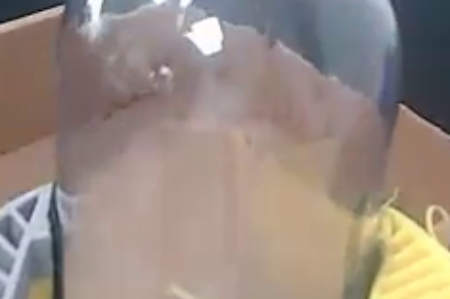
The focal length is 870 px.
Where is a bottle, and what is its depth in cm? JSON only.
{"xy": [232, 39], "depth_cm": 9.4}
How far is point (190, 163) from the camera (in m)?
0.096
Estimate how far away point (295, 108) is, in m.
0.096
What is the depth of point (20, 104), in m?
0.317
